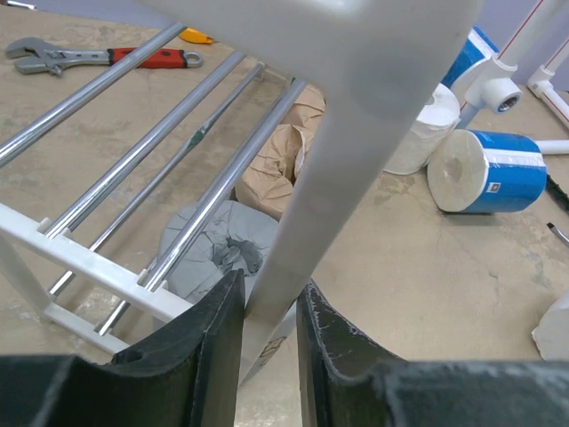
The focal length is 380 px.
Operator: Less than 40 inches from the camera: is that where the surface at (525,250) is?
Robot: yep
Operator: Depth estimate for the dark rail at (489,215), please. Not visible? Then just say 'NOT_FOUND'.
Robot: NOT_FOUND
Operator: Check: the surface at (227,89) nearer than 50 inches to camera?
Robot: yep
